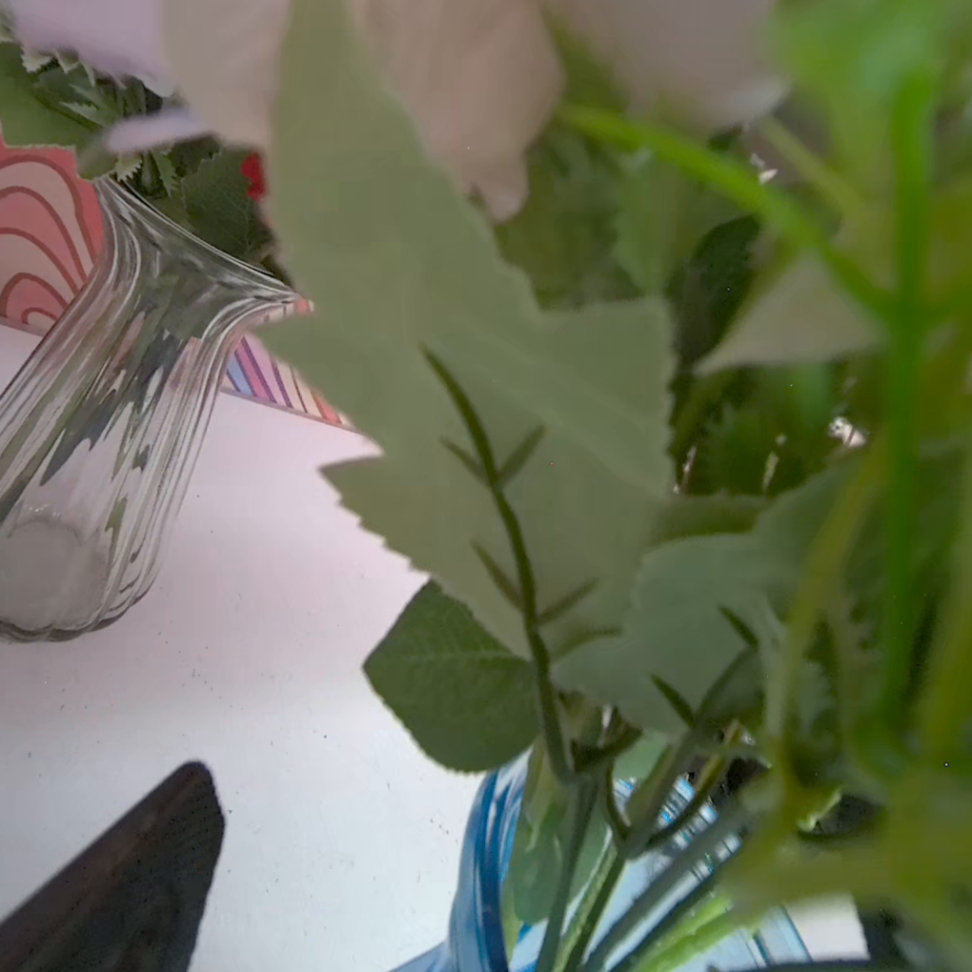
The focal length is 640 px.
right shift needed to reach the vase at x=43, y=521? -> nope
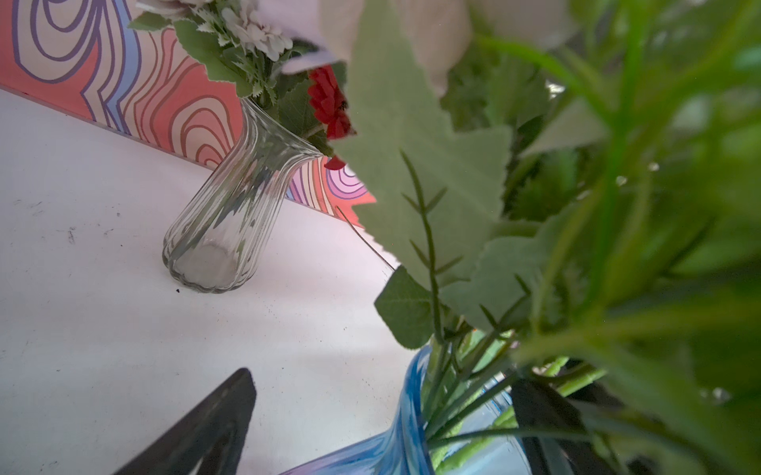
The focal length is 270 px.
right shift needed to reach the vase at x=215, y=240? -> nope
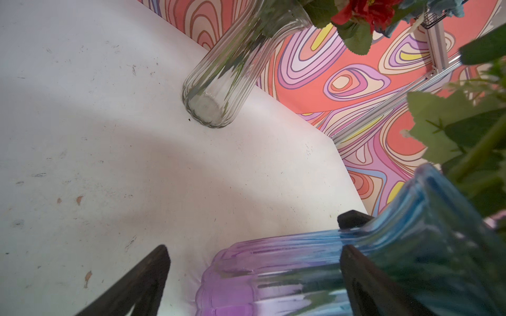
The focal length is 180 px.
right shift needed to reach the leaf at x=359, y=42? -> yep
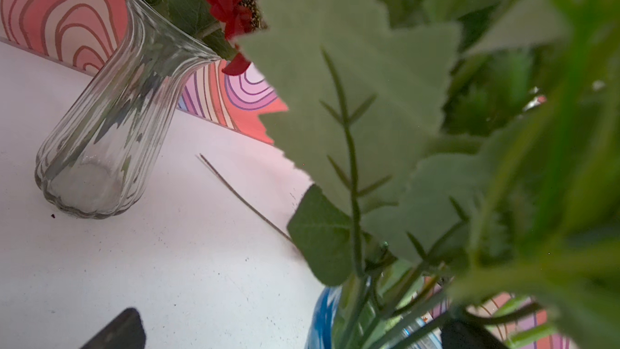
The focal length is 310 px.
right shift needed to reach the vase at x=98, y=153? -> nope
